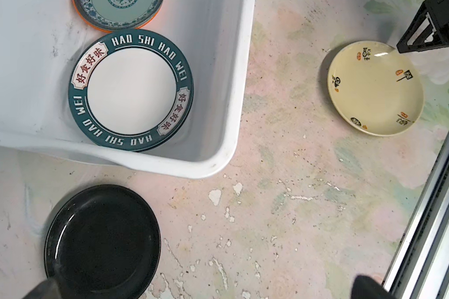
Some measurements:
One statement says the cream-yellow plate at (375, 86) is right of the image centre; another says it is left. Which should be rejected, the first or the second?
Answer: the second
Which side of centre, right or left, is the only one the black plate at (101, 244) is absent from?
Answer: right
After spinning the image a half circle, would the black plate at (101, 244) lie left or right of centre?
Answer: right
